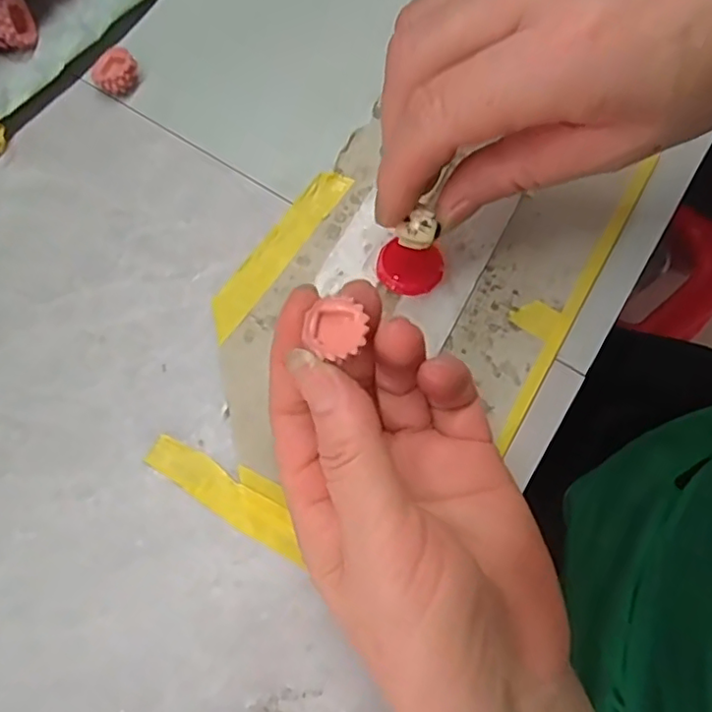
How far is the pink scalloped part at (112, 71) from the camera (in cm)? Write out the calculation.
Edges: (115, 46), (115, 96)
Real span ≈ 2.3 cm
Apparent span = 96 - 46 = 50 px
Focal length ≈ 610 px
Distance from the camera = focal length × real span / apparent span = 610 × 2.3 / 50 = 28.1 cm
